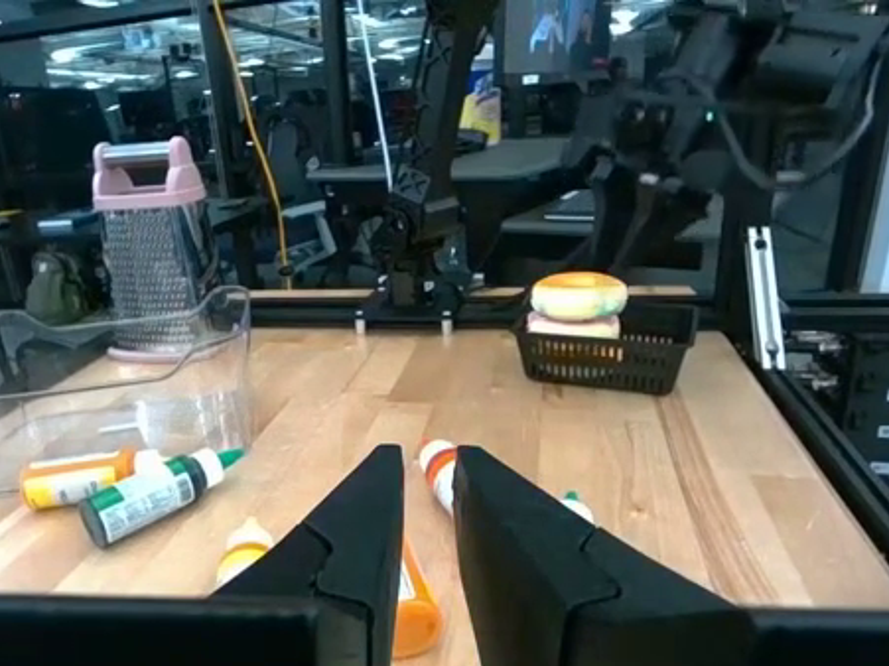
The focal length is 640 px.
Prompt: The white cap at pixel (247,534) - right of the hand or not? Answer in JSON.
Response: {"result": false}

Prompt: How far forward is the white cap at pixel (247,534), measured from the fingertips along where the gripper points? Use cm. Answer in JSON.
Response: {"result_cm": 21.8}

Prompt: Where is the small orange bottle at pixel (418,619) vertically relative to where my hand is pointing, in the wrist camera image? Use cm. Answer in JSON. Count up as positive.
Response: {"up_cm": -16.9}

Prompt: if the hand moves 8 cm straight ahead, does it still fall short of the small orange bottle at pixel (418,619)
Answer in JSON.
Response: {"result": true}

Prompt: Determine the vertical component, in the gripper camera image, of the white cap at pixel (247,534)'s offset from the gripper's pointing line. Use cm. Answer in JSON. Positive means up.
Response: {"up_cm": -16.7}

